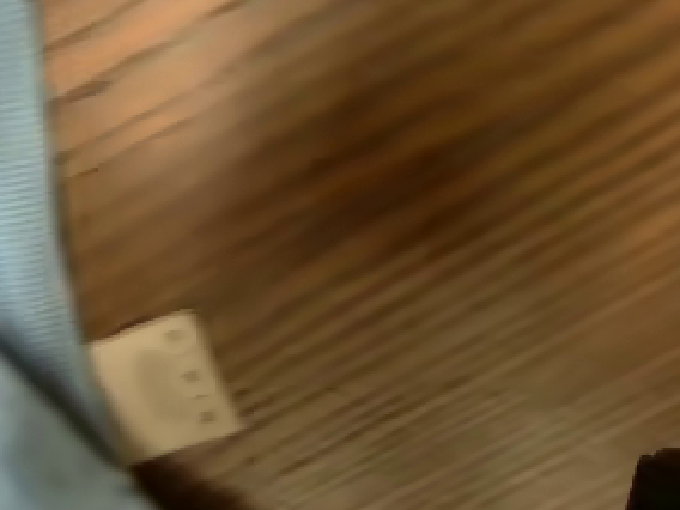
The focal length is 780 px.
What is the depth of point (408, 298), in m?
0.14
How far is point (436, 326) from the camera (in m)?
0.14
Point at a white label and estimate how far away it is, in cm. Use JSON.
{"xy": [159, 374], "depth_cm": 15.0}
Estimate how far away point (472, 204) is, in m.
0.14
